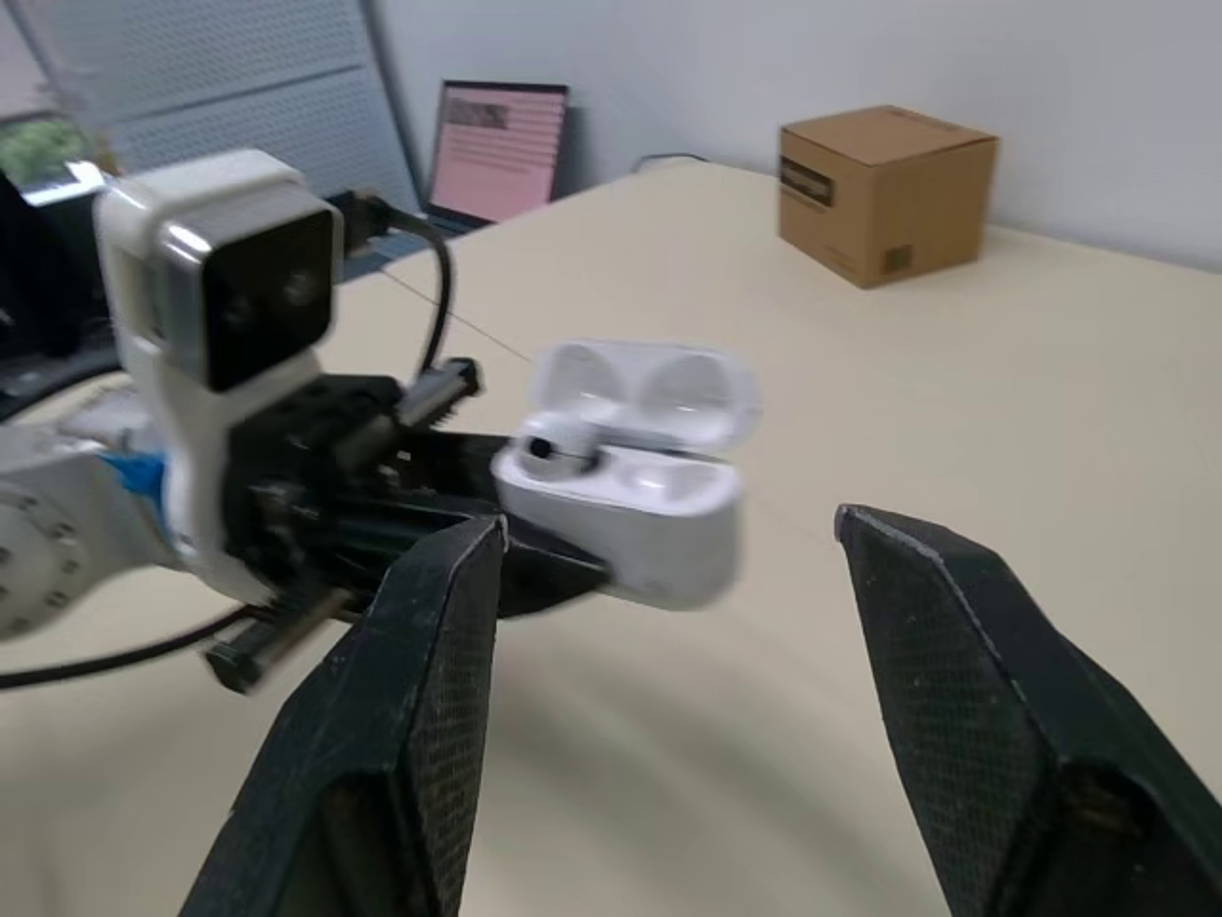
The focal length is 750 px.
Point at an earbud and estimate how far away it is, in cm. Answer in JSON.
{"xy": [558, 444], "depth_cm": 15.4}
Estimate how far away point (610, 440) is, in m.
0.16
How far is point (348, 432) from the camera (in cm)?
18.9
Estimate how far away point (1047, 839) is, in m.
0.06
